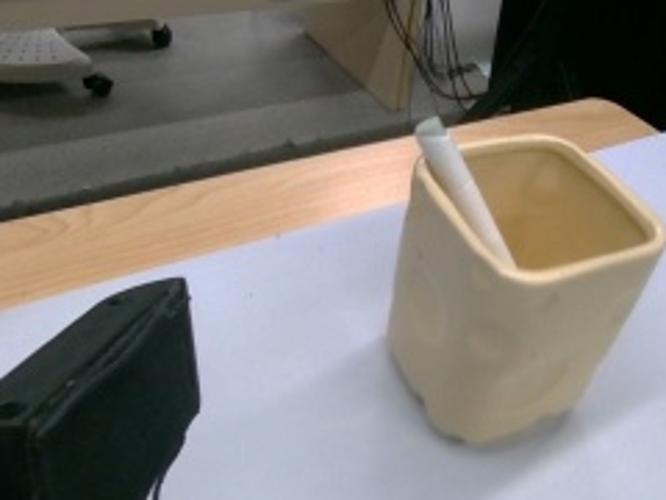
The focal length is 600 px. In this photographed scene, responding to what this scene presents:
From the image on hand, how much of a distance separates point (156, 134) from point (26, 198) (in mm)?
353

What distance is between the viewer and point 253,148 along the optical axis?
1.571m

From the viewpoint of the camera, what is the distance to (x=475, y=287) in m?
0.202

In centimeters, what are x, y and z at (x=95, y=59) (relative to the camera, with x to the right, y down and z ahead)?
(-69.0, -55.8, 186.5)

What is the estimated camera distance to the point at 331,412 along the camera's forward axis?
276 millimetres

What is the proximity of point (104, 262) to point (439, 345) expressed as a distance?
22.2 cm

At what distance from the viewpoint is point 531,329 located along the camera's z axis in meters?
0.205

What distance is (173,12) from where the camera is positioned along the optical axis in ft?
4.371

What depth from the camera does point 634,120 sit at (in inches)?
21.83

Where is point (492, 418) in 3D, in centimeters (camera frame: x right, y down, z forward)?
(6.7, 7.1, 24.5)

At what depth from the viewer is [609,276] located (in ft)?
0.663

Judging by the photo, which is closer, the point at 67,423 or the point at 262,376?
the point at 67,423

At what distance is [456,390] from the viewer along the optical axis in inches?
9.33

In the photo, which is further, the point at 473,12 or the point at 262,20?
the point at 262,20

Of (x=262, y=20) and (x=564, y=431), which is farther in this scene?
(x=262, y=20)

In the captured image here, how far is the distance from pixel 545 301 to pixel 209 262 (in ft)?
0.671

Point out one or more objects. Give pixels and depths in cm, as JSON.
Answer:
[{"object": "cream cup", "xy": [520, 298], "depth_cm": 19.4}, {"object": "white stick", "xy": [462, 190], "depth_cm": 23.0}]

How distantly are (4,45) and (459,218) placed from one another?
1.765m
